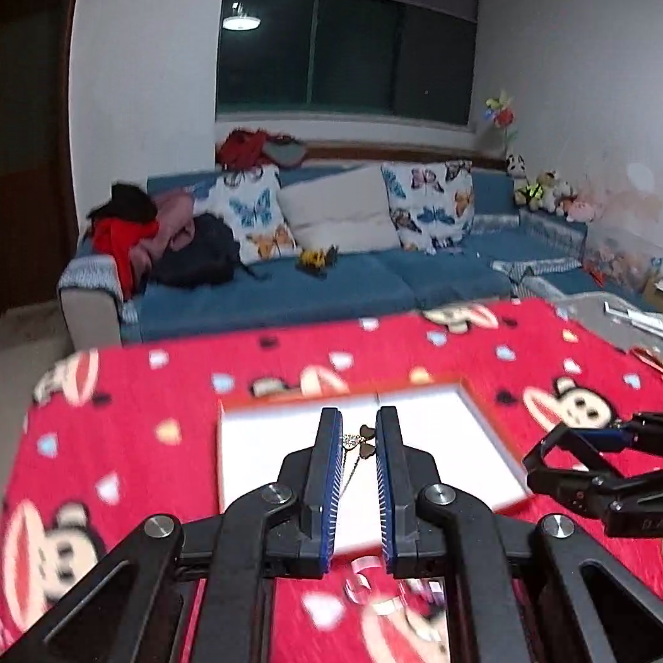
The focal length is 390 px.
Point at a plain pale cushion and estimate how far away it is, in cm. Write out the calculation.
Pixel: (337, 209)
Opposite edges: (327, 176), (347, 253)
Span in pixels = √((347 − 327)² + (253 − 176)²) = 80 px
Physical span ≈ 40.1 cm
Distance = focal length × physical span ÷ span in pixels = 390 × 40.1 ÷ 80 = 195.5 cm
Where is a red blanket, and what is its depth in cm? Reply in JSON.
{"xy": [120, 429], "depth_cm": 41.2}
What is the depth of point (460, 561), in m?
0.06
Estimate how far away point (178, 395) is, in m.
0.48
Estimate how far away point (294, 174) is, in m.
1.92
